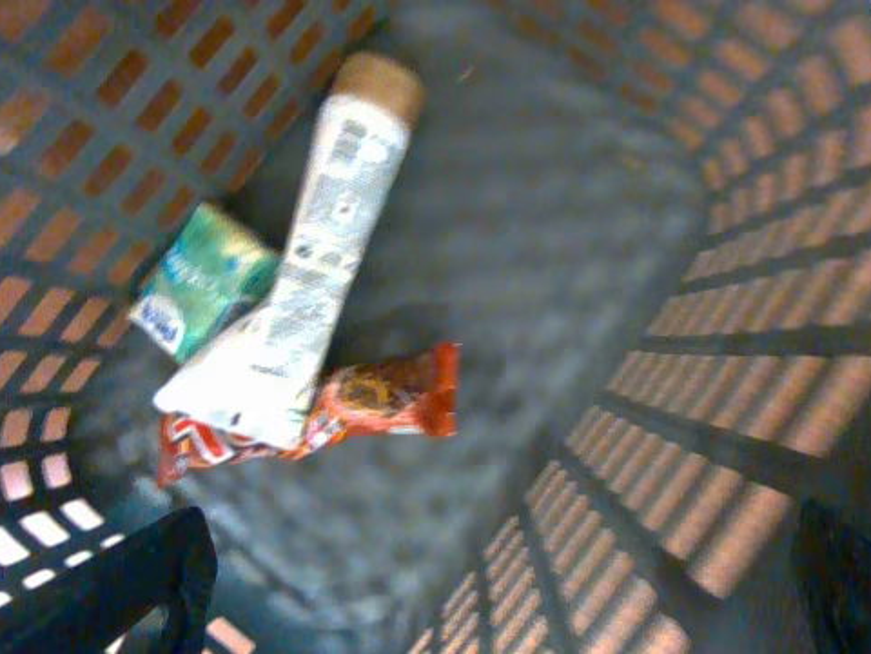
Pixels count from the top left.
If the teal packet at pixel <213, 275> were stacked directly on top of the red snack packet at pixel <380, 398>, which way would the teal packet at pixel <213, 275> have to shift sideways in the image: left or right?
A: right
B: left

A

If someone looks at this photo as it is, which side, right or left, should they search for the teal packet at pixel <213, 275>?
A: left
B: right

A

